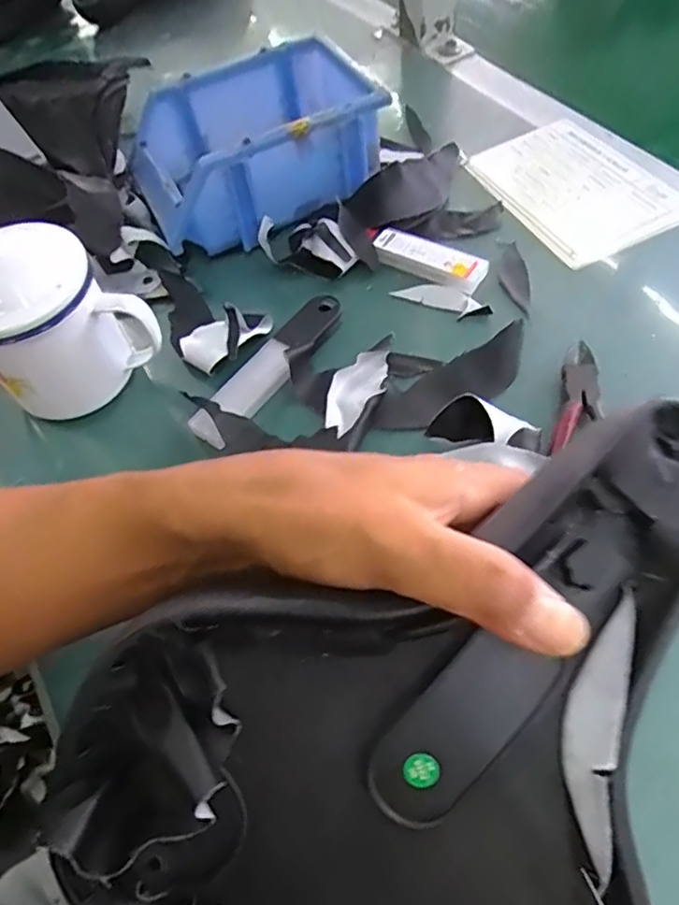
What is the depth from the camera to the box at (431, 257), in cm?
42.3
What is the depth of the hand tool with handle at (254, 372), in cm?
38.0
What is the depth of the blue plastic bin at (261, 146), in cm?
45.8
